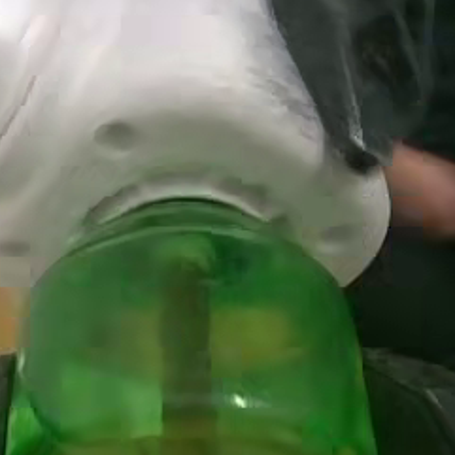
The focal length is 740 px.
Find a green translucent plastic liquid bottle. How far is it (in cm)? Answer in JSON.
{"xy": [189, 431], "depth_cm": 7.4}
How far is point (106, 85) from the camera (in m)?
0.09
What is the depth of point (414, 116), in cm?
10.3
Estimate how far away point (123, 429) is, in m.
0.08
